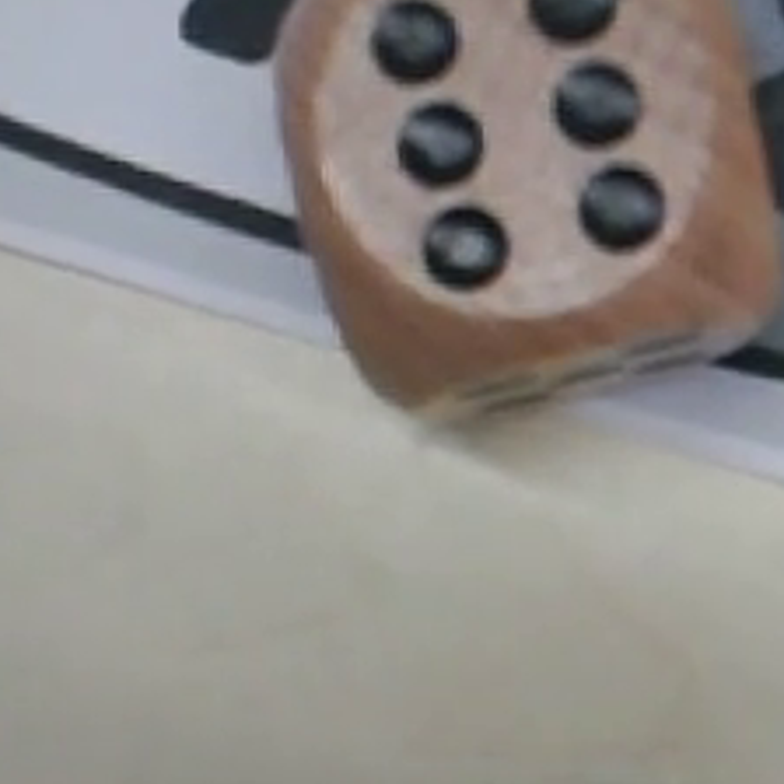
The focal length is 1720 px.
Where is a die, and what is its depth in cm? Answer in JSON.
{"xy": [526, 145], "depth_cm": 10.7}
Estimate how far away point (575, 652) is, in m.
0.132
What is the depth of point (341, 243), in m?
0.108
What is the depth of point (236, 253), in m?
0.135
